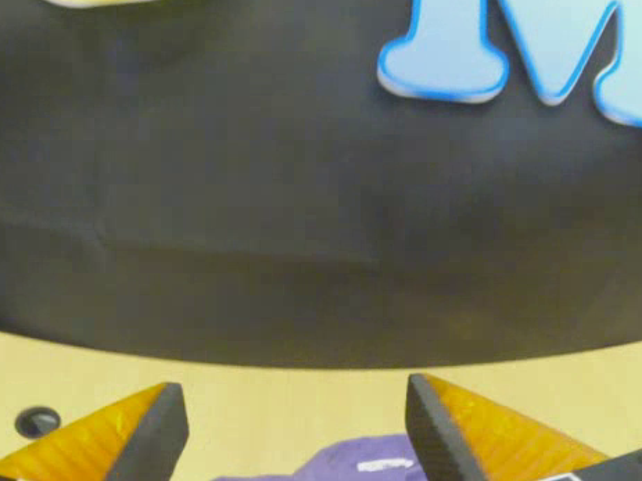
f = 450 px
camera to the spot at pixel 567,315 distance pls I'd estimate 49.4cm.
Please tell me the depth of the spot at pixel 10,83 as seen from the camera. That's 40.9cm.
Check if the spot at pixel 635,179 is closer to camera than the spot at pixel 501,368. yes
What's the depth of the spot at pixel 50,275 in this frame? Maybe 49.1cm.
